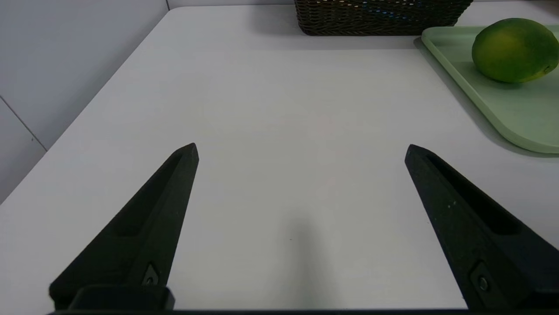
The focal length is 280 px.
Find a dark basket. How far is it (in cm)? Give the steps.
Position in the image: (380, 17)
Endpoints: (297, 18), (458, 18)
Span in the image = 458 - 297 = 161 px
Real span ≈ 23.9 cm
Distance = focal length × real span / span in the image = 280 × 23.9 / 161 = 41.6 cm
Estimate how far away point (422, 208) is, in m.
0.21
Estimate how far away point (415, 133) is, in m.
0.27
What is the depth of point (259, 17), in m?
0.50
